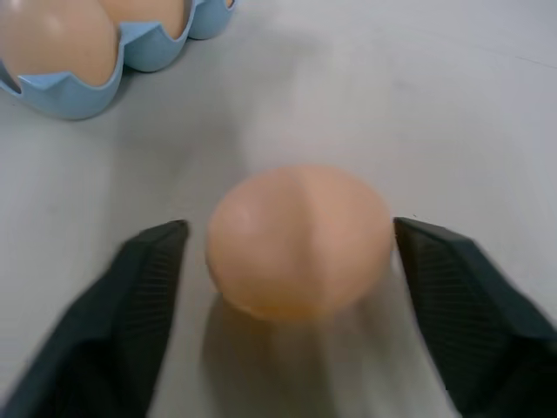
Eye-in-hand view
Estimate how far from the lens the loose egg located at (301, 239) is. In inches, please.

3 inches

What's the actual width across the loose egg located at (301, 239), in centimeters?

5 centimeters

